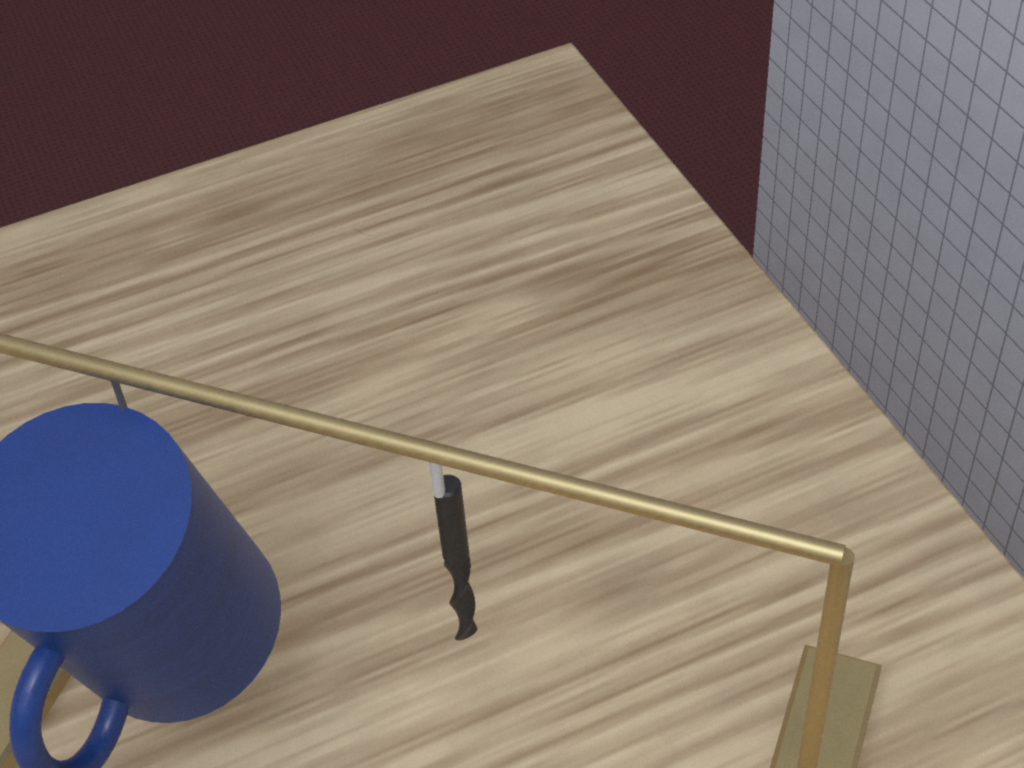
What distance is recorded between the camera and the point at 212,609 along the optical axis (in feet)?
1.729

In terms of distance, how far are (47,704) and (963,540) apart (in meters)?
0.375

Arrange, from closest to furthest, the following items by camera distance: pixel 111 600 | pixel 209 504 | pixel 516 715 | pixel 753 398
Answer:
1. pixel 111 600
2. pixel 209 504
3. pixel 516 715
4. pixel 753 398

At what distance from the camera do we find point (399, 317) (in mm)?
769

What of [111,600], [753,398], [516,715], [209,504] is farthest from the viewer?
[753,398]

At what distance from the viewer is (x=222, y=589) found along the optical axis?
53.0cm

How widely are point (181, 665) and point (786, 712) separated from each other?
8.89 inches

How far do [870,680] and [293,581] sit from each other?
0.775ft

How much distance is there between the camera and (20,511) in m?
0.507

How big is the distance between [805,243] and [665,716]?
500 millimetres

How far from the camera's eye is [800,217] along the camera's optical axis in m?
1.039

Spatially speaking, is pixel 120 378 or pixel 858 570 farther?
pixel 858 570

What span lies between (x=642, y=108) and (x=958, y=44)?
156.8 cm

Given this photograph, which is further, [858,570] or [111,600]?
[858,570]

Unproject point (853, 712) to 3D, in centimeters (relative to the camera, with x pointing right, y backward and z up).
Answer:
(12.8, -60.0, -12.3)

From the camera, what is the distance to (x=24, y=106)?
2.440 metres

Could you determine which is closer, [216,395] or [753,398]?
[216,395]

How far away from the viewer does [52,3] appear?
2.620m

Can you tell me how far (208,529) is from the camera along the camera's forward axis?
514mm

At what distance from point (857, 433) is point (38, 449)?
35.8cm

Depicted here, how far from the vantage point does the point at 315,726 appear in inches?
24.47

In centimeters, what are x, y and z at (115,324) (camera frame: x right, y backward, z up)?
(-19.1, -77.5, 2.9)

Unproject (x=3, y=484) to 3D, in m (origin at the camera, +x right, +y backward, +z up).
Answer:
(-0.162, -0.512, -0.032)
